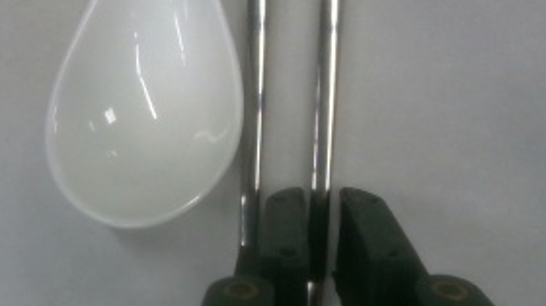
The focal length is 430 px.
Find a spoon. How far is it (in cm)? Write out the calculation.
Position in the image: (145, 102)
Endpoints: (53, 93), (240, 93)
Size in the image = 240 − 53 = 187 px
Actual size ≈ 4.2 cm
Distance from the camera = focal length × actual size / size in the image = 430 × 4.2 / 187 = 9.7 cm
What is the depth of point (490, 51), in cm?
10.6
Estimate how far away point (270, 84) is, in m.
0.108
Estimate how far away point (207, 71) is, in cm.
9.8
